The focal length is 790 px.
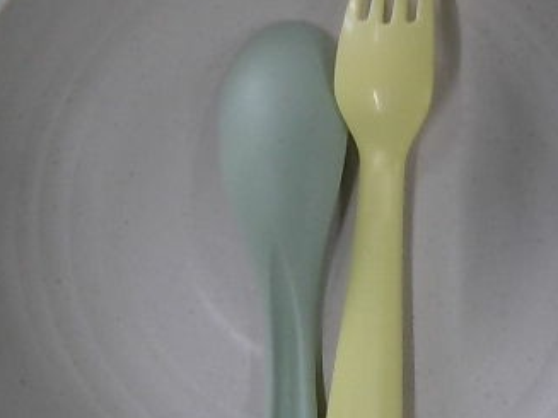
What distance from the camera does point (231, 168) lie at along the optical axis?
21.9cm

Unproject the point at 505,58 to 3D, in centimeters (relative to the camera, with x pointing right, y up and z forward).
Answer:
(6.1, 4.1, 20.9)

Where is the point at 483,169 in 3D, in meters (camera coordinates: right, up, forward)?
(0.057, 0.011, 0.215)

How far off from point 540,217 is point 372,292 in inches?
2.00

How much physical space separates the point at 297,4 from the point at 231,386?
0.11 m

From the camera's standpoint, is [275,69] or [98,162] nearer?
[275,69]

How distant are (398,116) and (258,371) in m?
0.09

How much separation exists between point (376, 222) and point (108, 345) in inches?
3.49

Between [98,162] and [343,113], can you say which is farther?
[98,162]

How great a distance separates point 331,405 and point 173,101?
9.6 centimetres

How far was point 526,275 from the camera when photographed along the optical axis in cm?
21.5

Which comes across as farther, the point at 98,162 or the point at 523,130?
the point at 98,162

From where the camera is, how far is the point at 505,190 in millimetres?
214

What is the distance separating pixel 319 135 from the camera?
213mm

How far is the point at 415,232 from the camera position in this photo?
0.22 m

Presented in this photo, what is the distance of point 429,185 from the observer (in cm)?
21.9

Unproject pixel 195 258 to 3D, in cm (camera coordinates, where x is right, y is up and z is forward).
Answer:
(-2.4, -1.4, 23.5)

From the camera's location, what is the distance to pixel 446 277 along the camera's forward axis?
221 millimetres

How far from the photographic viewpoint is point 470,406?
221 mm

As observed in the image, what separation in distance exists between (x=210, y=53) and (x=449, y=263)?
8.9 cm

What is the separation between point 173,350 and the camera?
0.24 metres
